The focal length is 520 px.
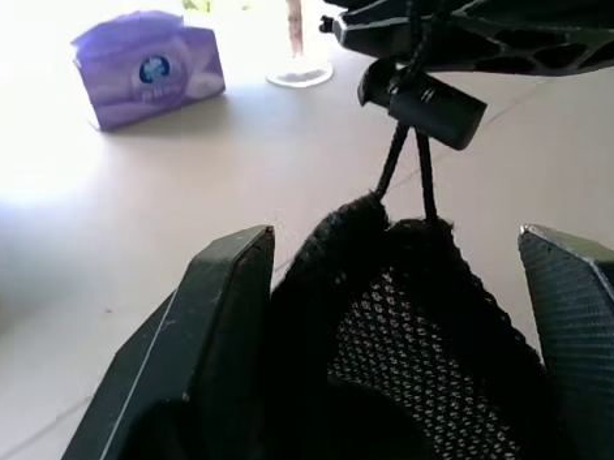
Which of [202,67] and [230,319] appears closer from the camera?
[230,319]

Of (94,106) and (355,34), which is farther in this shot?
(94,106)

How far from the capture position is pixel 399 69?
0.09 metres

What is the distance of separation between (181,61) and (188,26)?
1.19 inches

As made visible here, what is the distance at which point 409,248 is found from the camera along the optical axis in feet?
0.32

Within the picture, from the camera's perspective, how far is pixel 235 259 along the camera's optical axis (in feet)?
0.28

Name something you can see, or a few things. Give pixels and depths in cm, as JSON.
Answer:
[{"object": "small black toggle", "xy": [425, 108], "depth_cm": 9.4}]

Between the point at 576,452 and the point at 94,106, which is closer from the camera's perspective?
the point at 576,452

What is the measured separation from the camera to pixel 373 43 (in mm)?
88

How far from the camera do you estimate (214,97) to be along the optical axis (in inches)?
18.94

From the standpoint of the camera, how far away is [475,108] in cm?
9.1

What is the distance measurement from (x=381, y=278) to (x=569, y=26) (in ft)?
0.18

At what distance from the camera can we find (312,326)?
90 millimetres

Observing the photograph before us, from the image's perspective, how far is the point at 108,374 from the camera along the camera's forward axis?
66mm

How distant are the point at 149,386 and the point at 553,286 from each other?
0.07 metres

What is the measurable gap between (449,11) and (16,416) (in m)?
0.25

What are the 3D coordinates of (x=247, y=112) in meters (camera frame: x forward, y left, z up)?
(0.453, 0.052, 0.103)

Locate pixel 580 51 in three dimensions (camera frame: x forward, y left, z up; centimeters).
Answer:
(7.5, -4.2, 2.8)
